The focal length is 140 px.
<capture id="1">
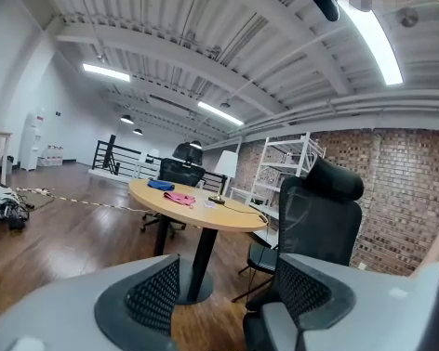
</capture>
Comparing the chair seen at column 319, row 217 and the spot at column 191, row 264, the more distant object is the spot at column 191, row 264.
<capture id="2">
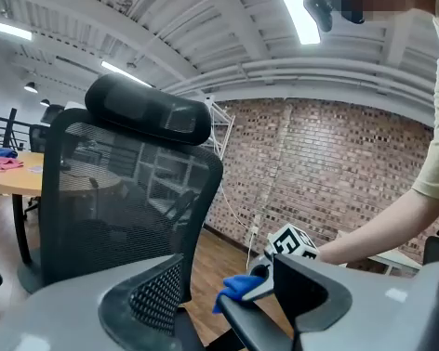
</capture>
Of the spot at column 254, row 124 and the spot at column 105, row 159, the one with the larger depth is the spot at column 254, row 124.
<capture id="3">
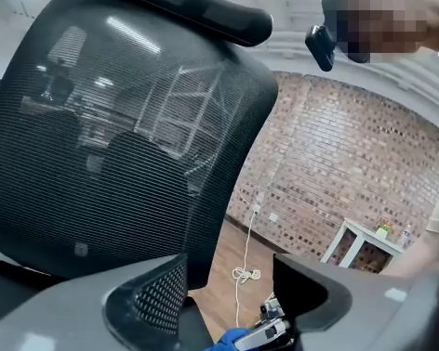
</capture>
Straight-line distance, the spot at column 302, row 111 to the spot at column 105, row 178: 6.5ft.
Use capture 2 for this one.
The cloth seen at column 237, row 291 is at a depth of 0.8ft.
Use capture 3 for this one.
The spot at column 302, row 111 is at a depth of 5.0ft.
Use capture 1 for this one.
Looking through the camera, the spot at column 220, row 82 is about 7.9ft away.
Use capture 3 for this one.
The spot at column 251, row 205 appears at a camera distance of 5.7ft.
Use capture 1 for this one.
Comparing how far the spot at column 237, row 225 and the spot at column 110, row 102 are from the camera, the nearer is the spot at column 237, row 225.
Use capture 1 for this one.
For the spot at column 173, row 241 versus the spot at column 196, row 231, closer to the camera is the spot at column 173, row 241.
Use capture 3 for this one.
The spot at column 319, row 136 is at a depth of 4.6ft.
